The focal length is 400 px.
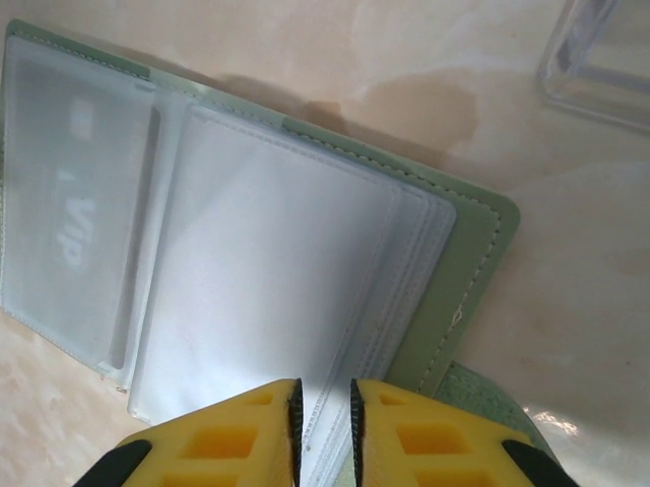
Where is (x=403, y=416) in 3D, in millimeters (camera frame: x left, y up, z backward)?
(-14, -30, -72)

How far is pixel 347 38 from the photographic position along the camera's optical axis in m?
0.091

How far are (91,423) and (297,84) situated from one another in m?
0.149

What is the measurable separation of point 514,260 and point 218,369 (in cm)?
8.4

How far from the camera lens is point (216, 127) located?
0.330 feet

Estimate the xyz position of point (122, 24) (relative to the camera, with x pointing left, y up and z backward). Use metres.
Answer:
(0.058, 0.063, -0.112)

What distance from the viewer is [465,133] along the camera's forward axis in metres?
0.086

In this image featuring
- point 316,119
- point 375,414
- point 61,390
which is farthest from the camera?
point 61,390

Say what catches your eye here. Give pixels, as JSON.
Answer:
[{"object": "clear acrylic rack", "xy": [599, 56]}]

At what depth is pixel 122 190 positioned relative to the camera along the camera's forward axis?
11.4 centimetres

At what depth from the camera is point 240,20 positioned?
0.099 m

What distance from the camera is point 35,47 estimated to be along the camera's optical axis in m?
0.120

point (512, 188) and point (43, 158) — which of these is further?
point (43, 158)

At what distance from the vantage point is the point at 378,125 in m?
0.092

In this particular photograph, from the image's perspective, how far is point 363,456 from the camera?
0.266ft

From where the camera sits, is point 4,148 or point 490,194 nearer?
point 490,194

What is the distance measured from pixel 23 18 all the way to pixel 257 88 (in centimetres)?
8.8

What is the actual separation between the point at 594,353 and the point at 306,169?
0.075 metres
